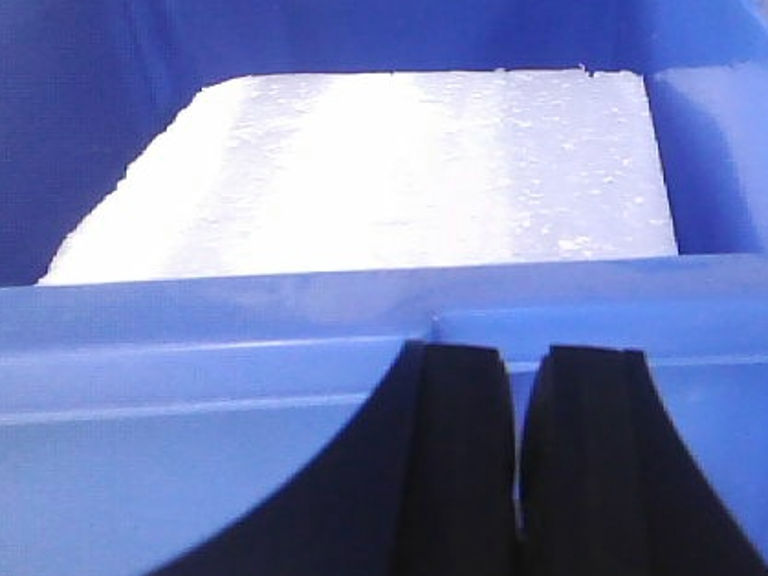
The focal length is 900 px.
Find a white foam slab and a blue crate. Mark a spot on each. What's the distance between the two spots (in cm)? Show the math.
White foam slab: at (407, 177), depth ≈ 39.7 cm
Blue crate: at (481, 307), depth ≈ 15.3 cm
Gap across the image ≈ 4.7 cm
Depth gap = 39.7 − 15.3 = 24.4 cm
Straight-line distance = √(gap across the image² + depth gap²) = √(4.7² + 24.4²) = 24.8 cm
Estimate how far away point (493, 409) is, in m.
0.102
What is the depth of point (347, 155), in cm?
41.9
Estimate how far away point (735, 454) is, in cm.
20.2
